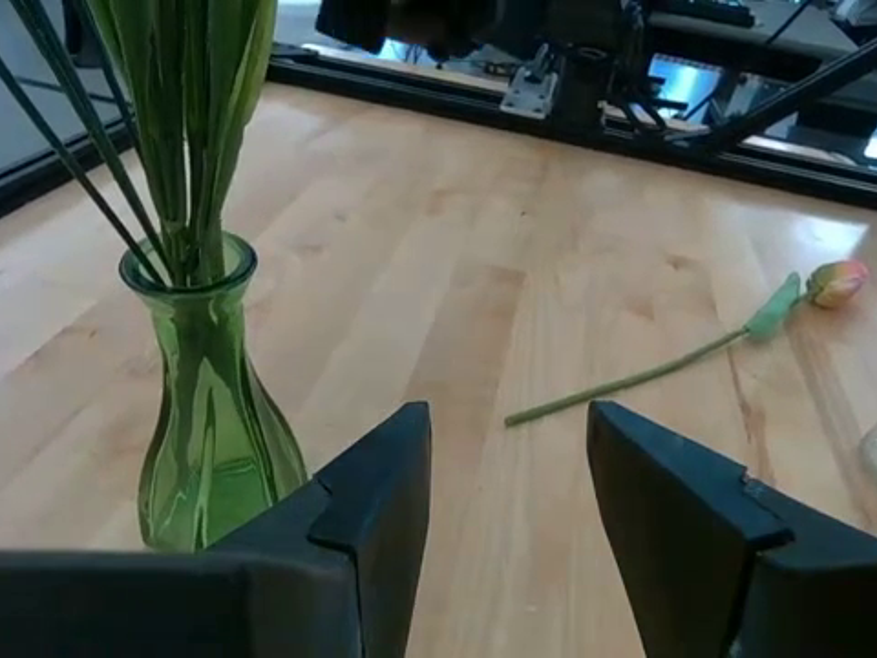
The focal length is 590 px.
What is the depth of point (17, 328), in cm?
31.4
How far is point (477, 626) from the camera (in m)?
0.22
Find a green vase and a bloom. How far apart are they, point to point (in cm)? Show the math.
Green vase: at (223, 468), depth ≈ 20.1 cm
Bloom: at (837, 280), depth ≈ 44.0 cm
Difference in the image plane ≈ 37.6 cm
Depth difference = 44.0 - 20.1 = 23.9 cm
Distance = √(difference in the image plane² + depth difference²) = √(37.6² + 23.9²) = 44.6 cm
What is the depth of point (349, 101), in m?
0.66
